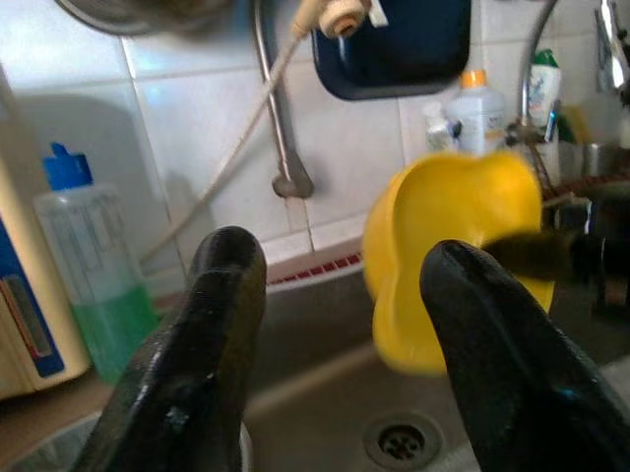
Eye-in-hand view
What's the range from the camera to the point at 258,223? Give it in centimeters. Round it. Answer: 56
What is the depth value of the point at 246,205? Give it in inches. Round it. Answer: 22
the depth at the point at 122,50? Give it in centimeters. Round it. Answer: 46
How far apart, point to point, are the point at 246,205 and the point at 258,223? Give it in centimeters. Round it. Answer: 3
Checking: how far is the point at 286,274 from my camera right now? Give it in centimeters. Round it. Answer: 54
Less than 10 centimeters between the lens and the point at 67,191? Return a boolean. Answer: false
